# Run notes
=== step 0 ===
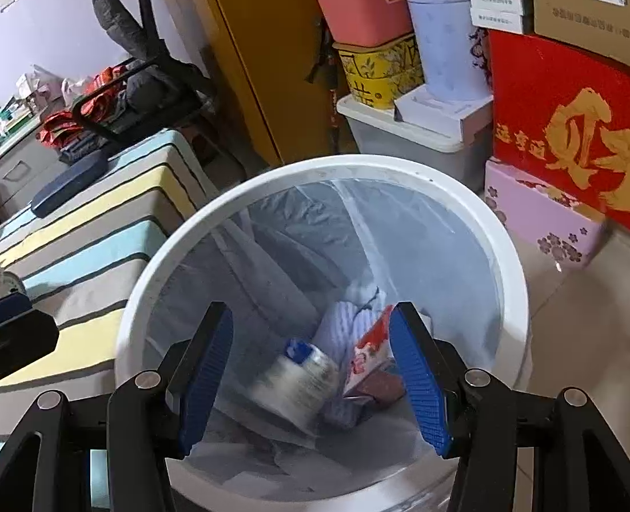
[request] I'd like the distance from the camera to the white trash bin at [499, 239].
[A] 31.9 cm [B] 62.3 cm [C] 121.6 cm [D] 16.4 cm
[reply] [D] 16.4 cm
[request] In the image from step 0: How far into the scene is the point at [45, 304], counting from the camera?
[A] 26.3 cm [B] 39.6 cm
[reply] [A] 26.3 cm
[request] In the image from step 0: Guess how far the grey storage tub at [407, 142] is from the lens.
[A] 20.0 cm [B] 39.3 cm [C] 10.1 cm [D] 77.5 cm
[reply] [D] 77.5 cm
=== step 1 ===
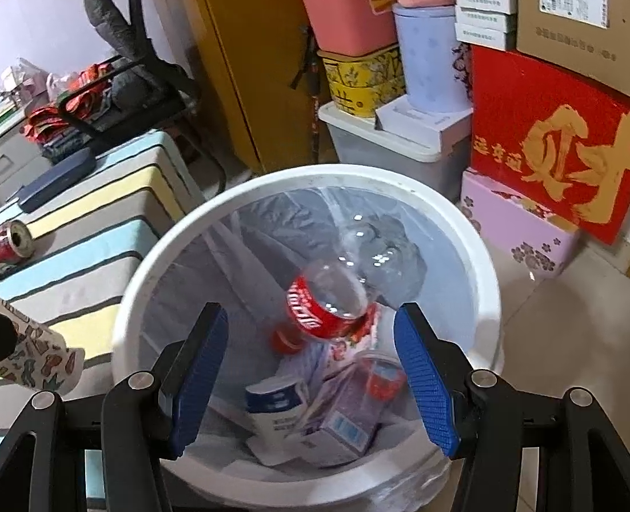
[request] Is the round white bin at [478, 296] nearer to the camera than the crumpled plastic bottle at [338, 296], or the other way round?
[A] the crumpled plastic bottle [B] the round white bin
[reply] [B] the round white bin
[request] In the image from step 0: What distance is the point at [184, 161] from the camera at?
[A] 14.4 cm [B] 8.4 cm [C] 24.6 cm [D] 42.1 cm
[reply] [D] 42.1 cm
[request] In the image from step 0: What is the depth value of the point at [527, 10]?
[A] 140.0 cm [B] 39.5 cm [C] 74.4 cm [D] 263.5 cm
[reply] [B] 39.5 cm
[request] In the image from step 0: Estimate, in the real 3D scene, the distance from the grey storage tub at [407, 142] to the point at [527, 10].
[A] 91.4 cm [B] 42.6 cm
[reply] [B] 42.6 cm
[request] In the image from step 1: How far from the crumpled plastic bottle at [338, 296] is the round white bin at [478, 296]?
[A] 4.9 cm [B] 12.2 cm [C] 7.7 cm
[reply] [B] 12.2 cm
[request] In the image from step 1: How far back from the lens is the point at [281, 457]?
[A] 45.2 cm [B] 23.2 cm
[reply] [B] 23.2 cm
